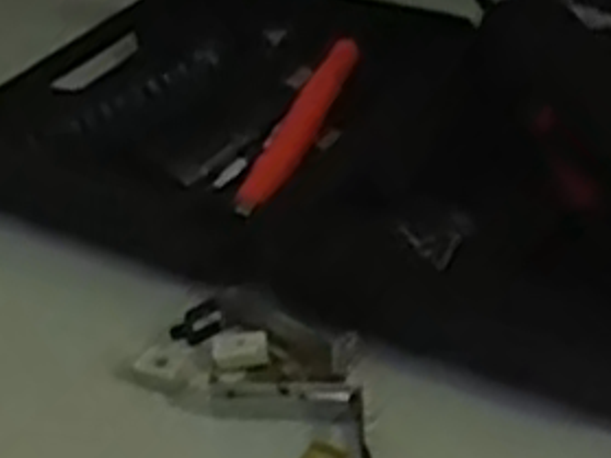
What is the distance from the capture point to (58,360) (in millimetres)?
503

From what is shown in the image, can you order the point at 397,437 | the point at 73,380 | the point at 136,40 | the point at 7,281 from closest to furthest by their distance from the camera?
1. the point at 397,437
2. the point at 73,380
3. the point at 7,281
4. the point at 136,40

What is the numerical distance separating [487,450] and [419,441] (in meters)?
0.023

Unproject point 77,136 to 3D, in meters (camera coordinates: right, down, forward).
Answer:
(-0.098, -0.039, 0.587)

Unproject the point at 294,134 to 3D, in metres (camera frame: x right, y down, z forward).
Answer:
(-0.005, -0.039, 0.573)

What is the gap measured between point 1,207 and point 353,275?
16.8 cm

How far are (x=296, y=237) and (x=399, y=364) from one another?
3.16 inches

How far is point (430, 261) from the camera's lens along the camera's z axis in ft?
1.700

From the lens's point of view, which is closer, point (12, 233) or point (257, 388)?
point (257, 388)

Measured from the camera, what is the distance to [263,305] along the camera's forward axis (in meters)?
0.500

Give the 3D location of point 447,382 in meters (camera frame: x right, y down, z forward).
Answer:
(0.049, 0.053, 0.465)

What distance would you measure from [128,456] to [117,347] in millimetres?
58

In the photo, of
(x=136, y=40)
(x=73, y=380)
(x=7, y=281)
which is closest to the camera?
(x=73, y=380)

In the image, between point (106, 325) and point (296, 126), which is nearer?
point (106, 325)

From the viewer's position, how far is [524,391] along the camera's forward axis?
0.459 metres

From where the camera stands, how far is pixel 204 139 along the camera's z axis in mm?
592

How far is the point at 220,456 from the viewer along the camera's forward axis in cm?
44.6

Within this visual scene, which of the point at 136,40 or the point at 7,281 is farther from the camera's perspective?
the point at 136,40

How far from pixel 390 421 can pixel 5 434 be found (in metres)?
0.140

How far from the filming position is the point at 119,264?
0.539 m

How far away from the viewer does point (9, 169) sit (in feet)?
1.923

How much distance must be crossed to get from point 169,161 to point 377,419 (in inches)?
6.89

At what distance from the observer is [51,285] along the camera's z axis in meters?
0.537
